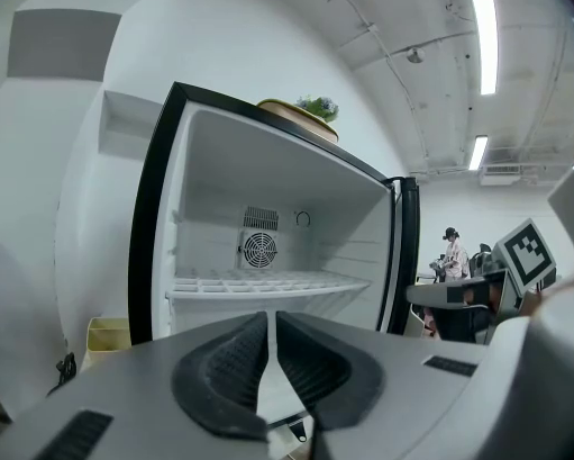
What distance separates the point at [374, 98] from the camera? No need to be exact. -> roughly 1774 millimetres
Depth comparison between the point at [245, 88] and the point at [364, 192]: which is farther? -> the point at [245, 88]
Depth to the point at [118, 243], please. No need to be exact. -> roughly 390 millimetres
